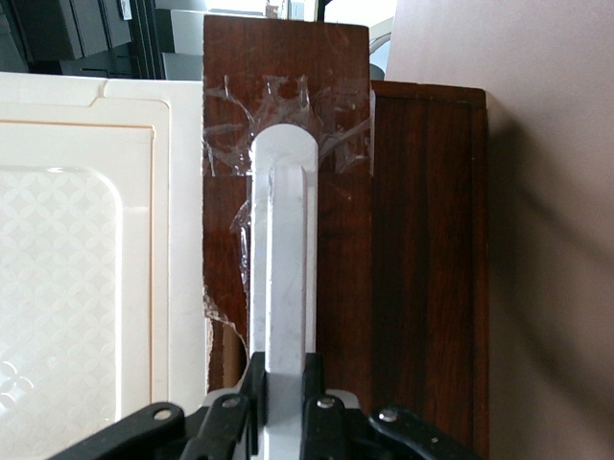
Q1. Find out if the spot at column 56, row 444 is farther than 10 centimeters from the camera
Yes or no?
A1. Yes

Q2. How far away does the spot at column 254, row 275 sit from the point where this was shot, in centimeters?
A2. 16.4 centimeters

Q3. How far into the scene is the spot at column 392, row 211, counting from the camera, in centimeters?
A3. 27.6 centimeters

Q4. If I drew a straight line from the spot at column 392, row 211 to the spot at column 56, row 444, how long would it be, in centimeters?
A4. 28.9 centimeters

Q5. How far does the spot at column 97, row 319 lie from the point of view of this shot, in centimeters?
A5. 26.2 centimeters

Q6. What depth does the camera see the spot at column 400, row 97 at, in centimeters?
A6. 27.8 centimeters

